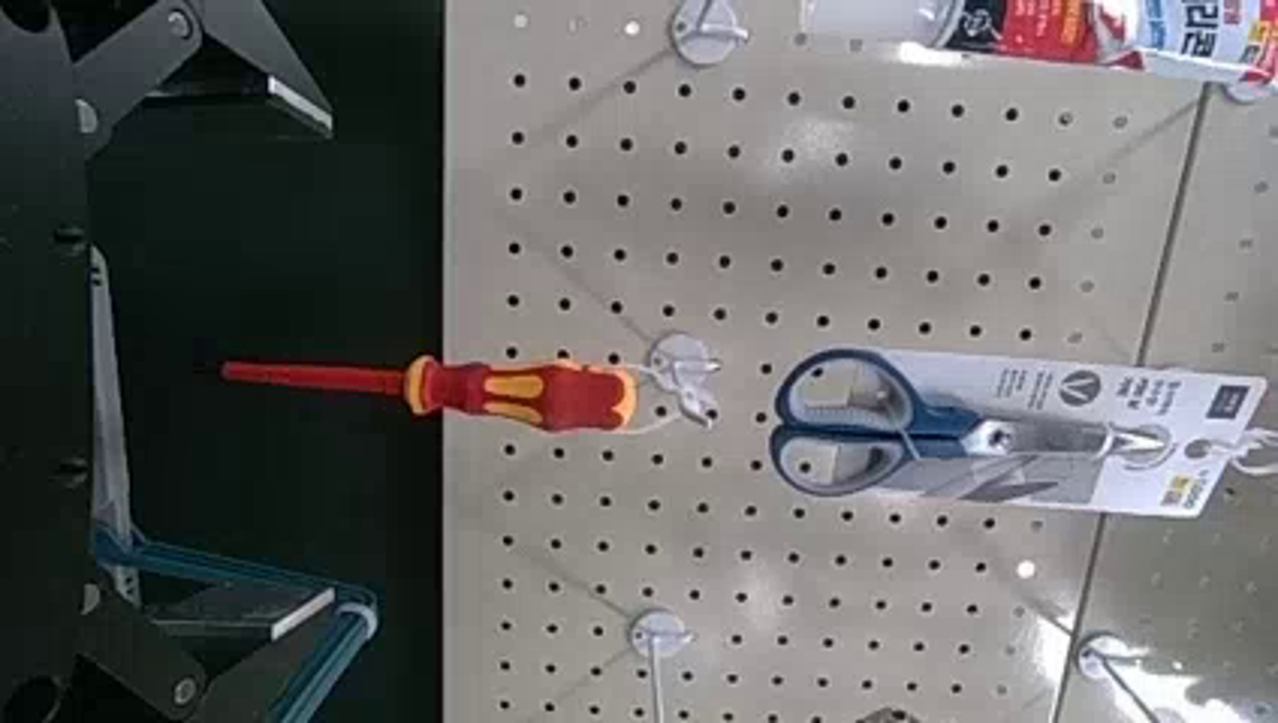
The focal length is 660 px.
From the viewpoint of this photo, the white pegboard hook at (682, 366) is 37.0 cm away.
